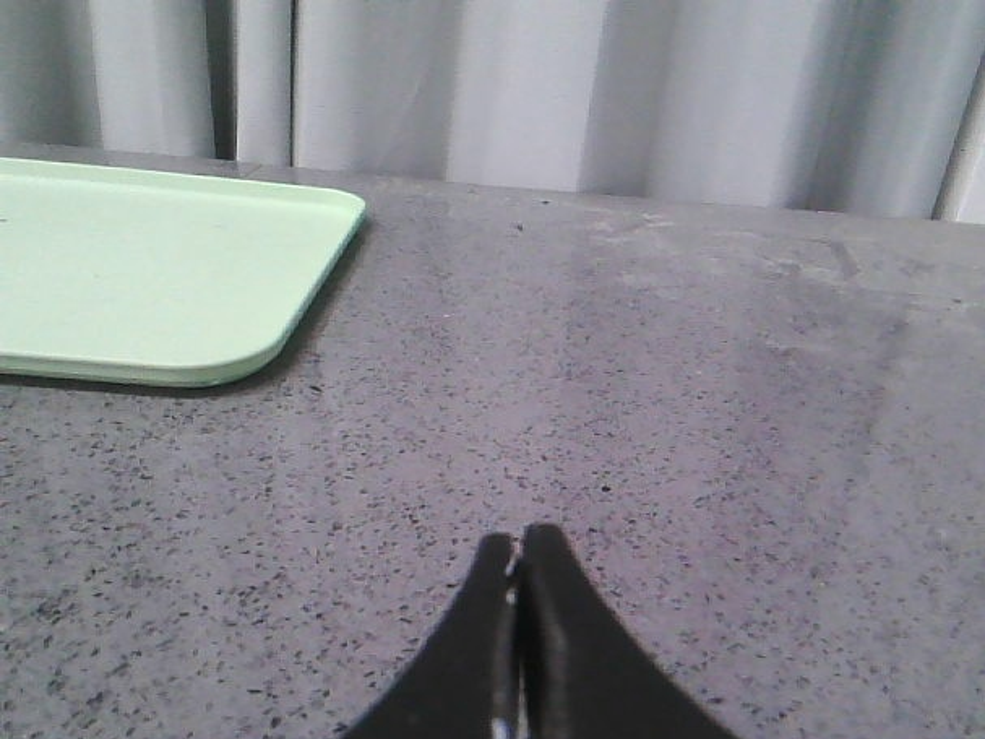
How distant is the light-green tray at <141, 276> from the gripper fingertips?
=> around 35.1 centimetres
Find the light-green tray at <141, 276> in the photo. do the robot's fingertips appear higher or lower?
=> lower
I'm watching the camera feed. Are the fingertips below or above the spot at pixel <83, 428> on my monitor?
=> below
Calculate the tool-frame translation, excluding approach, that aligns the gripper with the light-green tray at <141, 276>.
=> 19.1 centimetres to the left, 2.6 centimetres down
